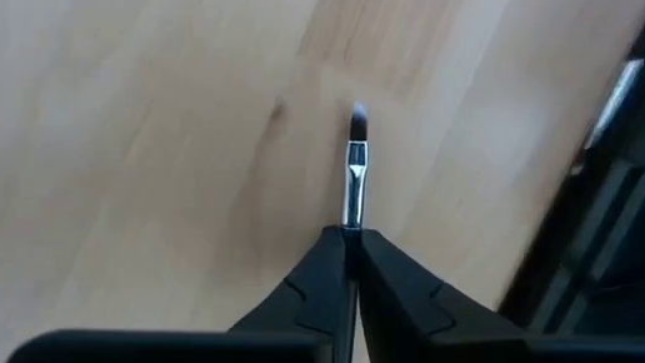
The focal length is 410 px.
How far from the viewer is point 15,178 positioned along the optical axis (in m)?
0.061

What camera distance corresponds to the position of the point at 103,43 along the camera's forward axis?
0.059 meters

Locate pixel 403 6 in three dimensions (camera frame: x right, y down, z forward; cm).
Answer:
(1.4, -3.0, 6.9)

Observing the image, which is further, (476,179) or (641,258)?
(641,258)

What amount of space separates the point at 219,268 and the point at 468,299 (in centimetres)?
4.4

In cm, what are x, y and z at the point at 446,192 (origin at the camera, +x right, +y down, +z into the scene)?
(2.4, 0.2, 8.2)

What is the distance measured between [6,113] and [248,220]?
0.041 meters

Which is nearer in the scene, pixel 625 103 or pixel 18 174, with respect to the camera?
pixel 18 174

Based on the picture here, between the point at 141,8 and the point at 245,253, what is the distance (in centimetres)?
4.4

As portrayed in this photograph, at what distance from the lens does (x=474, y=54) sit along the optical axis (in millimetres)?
75

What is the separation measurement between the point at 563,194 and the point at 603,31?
0.033m

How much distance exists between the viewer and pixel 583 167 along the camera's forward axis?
9.0 cm

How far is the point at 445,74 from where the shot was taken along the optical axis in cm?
7.5

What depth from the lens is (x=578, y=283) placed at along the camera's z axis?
0.327 ft

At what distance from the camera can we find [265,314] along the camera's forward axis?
2.42 inches

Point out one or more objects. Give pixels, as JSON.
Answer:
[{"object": "makeup brush", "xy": [353, 179]}]

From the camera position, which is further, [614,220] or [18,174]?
[614,220]

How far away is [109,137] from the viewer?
0.206 ft
